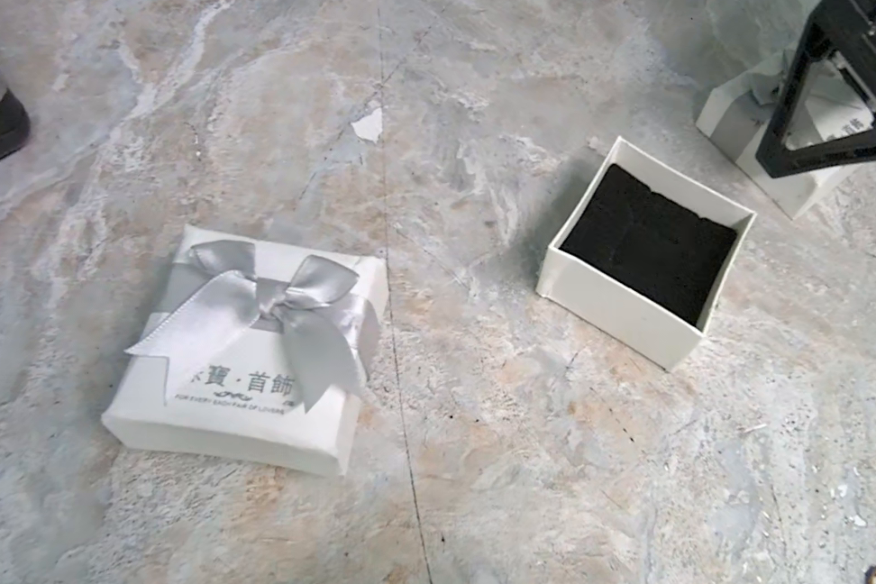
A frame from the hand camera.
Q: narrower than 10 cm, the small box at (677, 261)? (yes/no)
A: Yes.
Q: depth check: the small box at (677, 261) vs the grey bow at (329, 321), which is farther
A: The small box.
